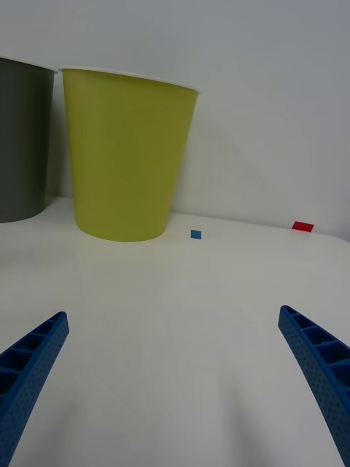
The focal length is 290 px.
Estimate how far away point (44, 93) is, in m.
0.415
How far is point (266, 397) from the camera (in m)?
0.227
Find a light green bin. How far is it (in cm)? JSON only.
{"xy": [125, 157], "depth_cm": 38.3}
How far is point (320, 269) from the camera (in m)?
0.457
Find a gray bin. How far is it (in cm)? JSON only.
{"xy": [23, 138], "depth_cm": 41.0}
